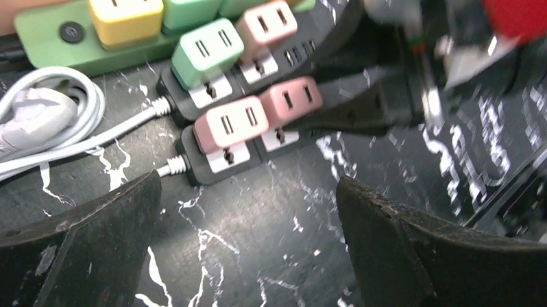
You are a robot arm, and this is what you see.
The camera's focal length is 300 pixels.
When passing the green power strip over to the free white outlet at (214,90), does the object travel leftward in the photo?
No.
After a 90-degree clockwise rotation of the image, is the green power strip positioned above or below the pink plug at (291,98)?
Above.
